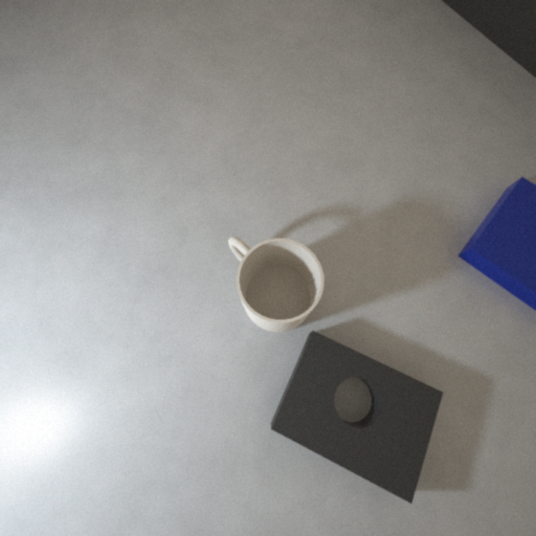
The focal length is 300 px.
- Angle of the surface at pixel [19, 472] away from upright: 90 deg
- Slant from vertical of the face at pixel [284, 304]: 90 deg
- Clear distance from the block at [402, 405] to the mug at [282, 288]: 15 millimetres
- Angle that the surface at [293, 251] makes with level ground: 90 deg
